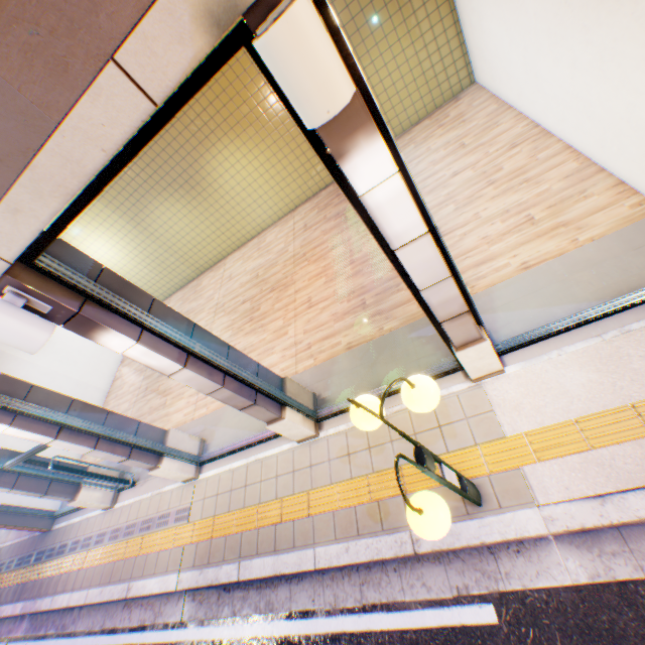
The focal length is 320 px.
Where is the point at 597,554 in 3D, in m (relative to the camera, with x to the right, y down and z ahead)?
(2.53, 2.14, 2.97)

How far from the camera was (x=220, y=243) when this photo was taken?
1102 cm

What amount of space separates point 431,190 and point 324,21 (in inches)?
227

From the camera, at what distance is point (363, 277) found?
21.8 feet

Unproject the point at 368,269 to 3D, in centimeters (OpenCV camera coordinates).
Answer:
(95, -110, 670)

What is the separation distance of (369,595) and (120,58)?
5.30 meters

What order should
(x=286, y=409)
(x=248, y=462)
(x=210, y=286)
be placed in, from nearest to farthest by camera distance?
(x=286, y=409), (x=248, y=462), (x=210, y=286)

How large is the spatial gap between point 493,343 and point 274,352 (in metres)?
4.32

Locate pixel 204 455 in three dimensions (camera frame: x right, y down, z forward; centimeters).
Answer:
(-242, 271, 659)

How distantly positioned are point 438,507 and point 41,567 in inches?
419

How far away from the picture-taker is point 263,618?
14.5 feet

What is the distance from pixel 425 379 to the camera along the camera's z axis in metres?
2.35

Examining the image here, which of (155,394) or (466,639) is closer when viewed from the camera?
(466,639)

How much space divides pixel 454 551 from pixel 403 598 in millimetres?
783

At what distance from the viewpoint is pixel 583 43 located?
12.9 feet

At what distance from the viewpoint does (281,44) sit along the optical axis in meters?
1.30

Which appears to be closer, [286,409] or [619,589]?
[619,589]

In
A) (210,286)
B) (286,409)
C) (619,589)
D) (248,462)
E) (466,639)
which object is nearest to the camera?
(619,589)

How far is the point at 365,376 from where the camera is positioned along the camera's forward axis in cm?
530

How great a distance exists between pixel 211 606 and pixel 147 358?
4231 millimetres

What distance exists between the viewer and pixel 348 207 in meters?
8.52

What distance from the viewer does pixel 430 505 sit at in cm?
205

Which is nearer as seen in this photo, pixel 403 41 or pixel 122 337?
pixel 122 337
